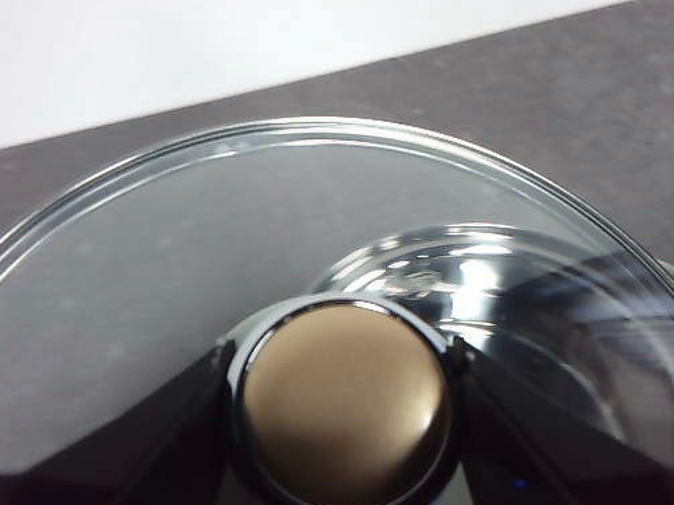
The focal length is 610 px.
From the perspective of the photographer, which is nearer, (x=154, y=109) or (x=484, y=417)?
(x=484, y=417)

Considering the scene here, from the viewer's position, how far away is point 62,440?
48.5 centimetres

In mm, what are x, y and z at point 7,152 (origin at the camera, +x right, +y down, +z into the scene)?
(-398, -122, 739)

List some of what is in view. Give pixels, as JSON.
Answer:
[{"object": "lid", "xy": [172, 261]}]

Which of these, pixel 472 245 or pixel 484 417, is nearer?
pixel 484 417

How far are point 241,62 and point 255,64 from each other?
18 millimetres

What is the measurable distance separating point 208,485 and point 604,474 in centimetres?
6.4

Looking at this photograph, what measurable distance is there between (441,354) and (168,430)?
2.00 inches

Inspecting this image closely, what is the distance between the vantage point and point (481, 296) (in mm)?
181

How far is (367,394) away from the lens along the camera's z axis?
106 millimetres

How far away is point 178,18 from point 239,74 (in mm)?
101

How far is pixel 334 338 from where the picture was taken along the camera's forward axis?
11.0cm

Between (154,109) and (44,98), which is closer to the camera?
(44,98)

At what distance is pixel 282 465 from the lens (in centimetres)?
10.2

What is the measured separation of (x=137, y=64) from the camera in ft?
2.336

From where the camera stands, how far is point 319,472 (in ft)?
0.333

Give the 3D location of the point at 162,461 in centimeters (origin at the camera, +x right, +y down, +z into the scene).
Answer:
(-2.5, 2.9, 8.7)

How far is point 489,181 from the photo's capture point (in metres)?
0.188
